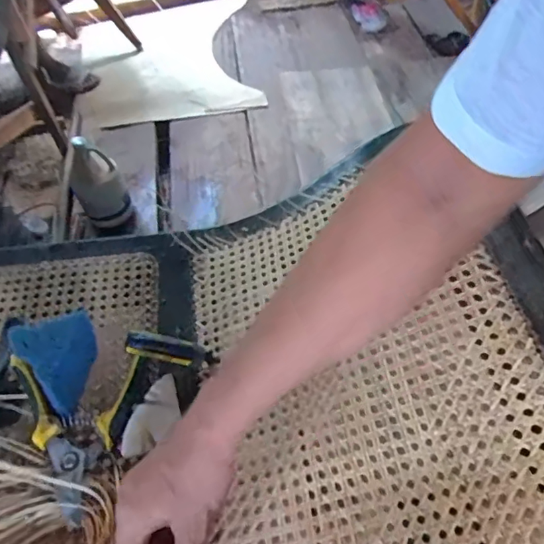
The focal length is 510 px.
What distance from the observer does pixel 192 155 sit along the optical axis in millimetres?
1804

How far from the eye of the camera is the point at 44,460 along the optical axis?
464mm

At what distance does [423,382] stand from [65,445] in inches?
12.81

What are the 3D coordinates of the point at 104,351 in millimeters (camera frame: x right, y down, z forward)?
(-177, 84, 539)

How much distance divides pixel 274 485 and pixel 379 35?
2103 mm

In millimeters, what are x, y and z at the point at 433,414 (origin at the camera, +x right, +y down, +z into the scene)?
(128, 113, 402)

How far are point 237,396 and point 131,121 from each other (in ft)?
5.879

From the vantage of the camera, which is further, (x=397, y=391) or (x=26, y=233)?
(x=26, y=233)

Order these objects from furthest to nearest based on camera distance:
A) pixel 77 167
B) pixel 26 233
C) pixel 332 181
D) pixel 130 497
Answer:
pixel 26 233
pixel 77 167
pixel 332 181
pixel 130 497

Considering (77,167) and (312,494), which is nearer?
(312,494)

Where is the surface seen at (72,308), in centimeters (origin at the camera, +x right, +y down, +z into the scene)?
(-22.7, 4.2, 57.8)

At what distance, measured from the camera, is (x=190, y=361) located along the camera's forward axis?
51.6cm

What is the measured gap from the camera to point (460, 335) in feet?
1.387

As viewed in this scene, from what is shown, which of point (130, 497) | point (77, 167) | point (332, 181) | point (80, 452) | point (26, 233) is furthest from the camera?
point (26, 233)

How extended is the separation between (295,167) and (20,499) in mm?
1467

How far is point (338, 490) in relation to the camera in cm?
41.0

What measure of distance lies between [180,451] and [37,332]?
230 millimetres

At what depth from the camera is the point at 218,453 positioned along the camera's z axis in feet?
1.170

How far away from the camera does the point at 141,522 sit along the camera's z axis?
1.192ft

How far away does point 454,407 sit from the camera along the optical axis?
39.7cm

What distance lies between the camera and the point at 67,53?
2.214 metres

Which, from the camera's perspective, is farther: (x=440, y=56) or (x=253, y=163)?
(x=440, y=56)

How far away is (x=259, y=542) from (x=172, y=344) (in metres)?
0.197
